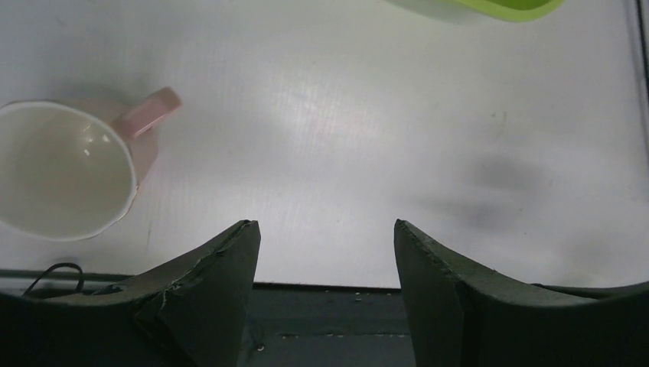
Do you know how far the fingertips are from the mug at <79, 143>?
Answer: 25.7 centimeters.
